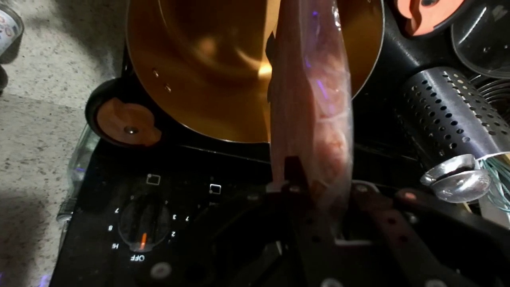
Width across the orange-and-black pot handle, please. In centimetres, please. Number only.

5.4

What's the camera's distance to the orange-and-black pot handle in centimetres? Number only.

27.4

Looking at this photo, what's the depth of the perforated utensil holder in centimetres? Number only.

39.5

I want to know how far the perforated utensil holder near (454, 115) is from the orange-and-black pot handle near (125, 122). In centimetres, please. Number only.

40.8

